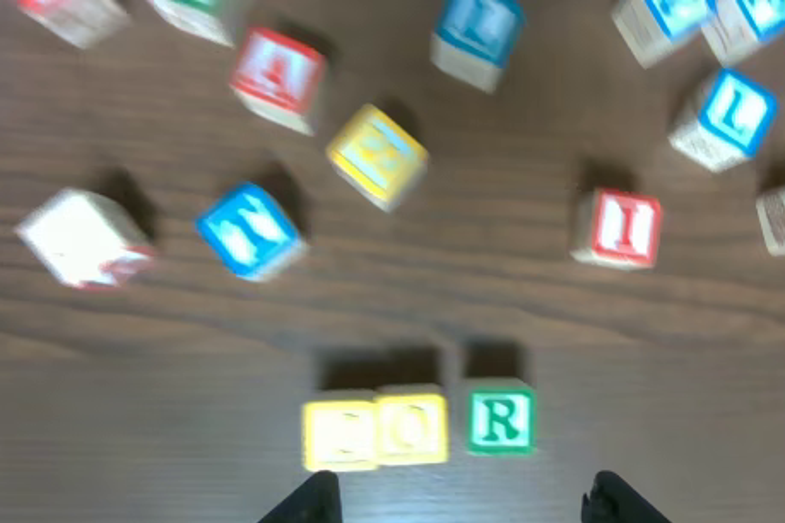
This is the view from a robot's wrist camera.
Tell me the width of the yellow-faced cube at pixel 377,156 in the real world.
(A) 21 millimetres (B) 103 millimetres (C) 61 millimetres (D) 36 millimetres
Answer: D
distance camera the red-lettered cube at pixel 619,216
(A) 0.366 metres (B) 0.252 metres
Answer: B
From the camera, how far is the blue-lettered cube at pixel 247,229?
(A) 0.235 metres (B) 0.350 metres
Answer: A
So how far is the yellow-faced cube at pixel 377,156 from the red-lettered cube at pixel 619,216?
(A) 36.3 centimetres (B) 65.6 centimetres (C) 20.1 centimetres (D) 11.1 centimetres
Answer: D
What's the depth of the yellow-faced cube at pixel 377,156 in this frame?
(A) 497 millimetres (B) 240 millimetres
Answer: B
